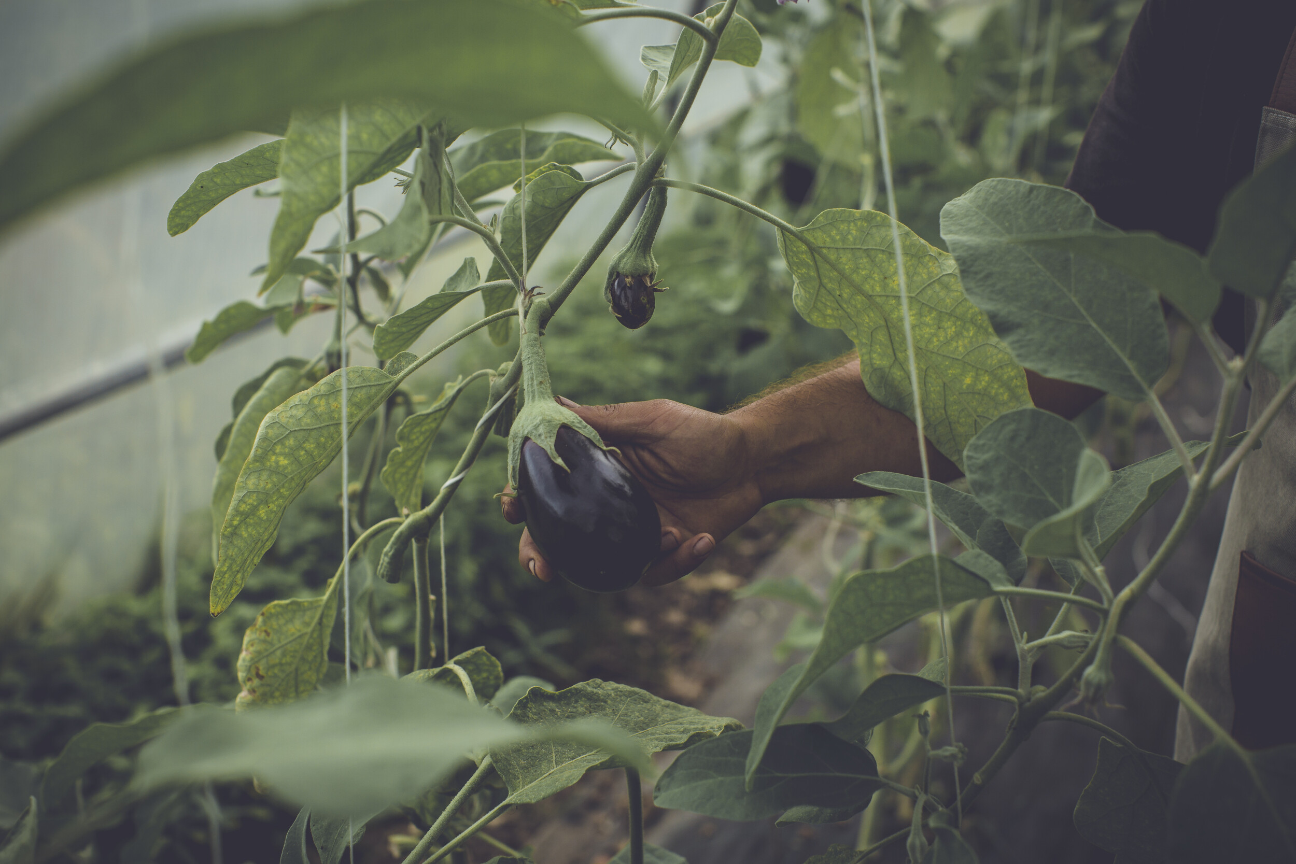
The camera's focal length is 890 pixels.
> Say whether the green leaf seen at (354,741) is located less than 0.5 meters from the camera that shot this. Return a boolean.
true
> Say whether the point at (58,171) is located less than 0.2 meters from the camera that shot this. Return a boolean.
false
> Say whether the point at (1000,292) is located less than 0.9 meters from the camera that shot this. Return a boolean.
true
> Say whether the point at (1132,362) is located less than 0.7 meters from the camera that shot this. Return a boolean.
true
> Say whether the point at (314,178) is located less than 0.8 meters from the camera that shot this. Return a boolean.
true
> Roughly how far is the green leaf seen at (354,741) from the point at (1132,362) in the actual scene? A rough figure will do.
44 centimeters
